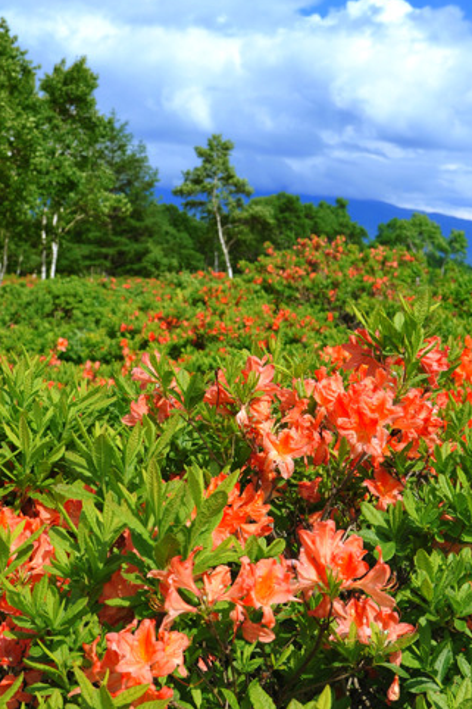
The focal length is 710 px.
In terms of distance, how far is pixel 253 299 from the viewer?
1146 centimetres

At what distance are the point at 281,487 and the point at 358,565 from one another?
66cm

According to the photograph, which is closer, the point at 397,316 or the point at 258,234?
the point at 397,316

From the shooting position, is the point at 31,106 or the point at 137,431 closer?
the point at 137,431

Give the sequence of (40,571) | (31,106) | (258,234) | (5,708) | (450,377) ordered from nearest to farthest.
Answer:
(5,708)
(40,571)
(450,377)
(31,106)
(258,234)

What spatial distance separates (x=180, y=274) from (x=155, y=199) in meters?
32.4

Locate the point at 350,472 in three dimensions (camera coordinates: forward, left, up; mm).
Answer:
(2205, -340, -347)

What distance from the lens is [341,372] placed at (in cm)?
280

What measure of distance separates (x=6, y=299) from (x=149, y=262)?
2588cm

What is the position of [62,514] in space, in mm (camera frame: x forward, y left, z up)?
(1888, 458, -411)

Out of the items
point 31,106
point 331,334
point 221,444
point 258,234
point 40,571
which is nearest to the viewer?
point 40,571

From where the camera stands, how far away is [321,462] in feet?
7.41

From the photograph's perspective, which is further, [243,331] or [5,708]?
[243,331]

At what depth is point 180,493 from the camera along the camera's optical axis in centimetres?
165

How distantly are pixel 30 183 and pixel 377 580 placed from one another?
17739mm

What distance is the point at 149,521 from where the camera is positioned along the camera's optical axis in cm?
166

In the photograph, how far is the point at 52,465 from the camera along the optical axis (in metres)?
2.36

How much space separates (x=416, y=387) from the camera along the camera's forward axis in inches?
98.0

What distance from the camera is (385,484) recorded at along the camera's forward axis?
212 cm

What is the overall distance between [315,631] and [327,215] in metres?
55.9

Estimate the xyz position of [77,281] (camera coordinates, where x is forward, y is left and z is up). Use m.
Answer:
(15.16, 3.46, 1.61)

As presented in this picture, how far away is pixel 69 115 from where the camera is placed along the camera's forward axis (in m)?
27.0

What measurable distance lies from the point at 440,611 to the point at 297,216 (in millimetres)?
52945
